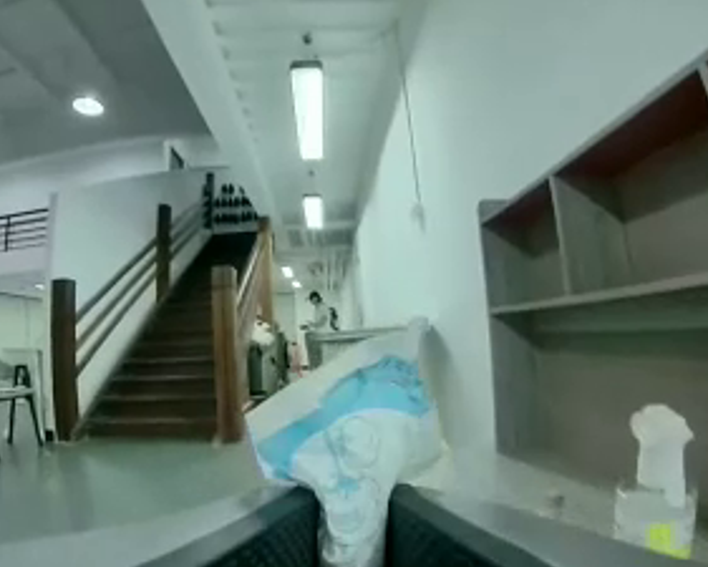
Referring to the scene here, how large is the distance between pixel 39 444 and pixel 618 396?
3444mm

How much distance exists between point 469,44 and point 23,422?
3.856 m

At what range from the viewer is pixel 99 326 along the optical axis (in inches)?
115.64

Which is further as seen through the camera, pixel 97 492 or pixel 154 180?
pixel 154 180

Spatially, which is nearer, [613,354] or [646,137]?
[646,137]

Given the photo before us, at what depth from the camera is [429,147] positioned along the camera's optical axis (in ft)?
5.494

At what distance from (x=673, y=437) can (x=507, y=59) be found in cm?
101.2

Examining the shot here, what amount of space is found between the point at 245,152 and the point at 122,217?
5.308 feet

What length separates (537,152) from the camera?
0.822 m

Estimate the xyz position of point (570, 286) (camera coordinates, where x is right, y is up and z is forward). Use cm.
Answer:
(33.4, -0.1, 53.9)

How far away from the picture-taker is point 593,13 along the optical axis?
1.828 feet

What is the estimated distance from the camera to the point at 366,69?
2.472 meters

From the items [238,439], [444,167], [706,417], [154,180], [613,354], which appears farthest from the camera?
[154,180]

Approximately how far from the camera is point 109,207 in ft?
11.238

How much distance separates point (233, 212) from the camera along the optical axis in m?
6.646

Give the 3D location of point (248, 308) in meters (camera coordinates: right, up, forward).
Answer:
(-0.948, -0.220, 3.330)

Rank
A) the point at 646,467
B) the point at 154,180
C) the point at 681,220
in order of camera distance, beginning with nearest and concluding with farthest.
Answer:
the point at 646,467 < the point at 681,220 < the point at 154,180

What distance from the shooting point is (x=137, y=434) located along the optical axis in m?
2.462

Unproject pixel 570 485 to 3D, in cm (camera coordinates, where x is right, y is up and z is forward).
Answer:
(39.0, -35.8, 57.2)

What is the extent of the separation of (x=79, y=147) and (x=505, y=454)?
809.1 centimetres

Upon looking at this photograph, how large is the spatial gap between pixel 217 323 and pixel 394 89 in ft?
6.342

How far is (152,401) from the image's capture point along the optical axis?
275.3 cm

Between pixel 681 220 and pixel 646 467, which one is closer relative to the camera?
pixel 646 467
